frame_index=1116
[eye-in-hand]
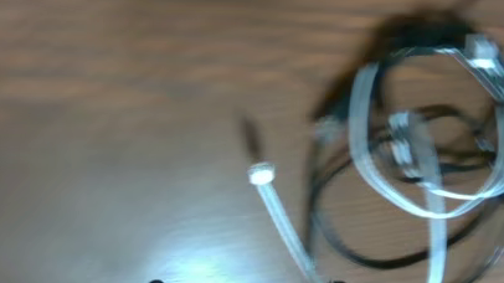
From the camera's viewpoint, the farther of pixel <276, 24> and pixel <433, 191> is pixel <433, 191>.
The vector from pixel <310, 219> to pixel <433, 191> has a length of 95 mm.
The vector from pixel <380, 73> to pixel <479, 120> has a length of 88 mm.
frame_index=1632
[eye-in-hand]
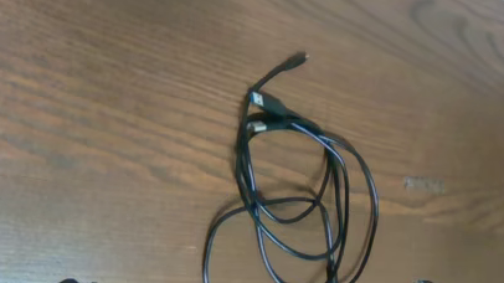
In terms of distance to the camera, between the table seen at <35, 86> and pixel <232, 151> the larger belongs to pixel <232, 151>.
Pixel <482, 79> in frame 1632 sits 581 mm from the camera.
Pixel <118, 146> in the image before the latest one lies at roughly 241 mm from the camera.
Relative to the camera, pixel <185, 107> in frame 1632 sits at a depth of 359 mm.
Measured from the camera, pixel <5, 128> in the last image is 290 mm away.
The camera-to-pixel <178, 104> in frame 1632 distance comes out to 356 mm.
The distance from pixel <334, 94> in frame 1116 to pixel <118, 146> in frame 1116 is 140 mm.
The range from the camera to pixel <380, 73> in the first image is 271 mm.
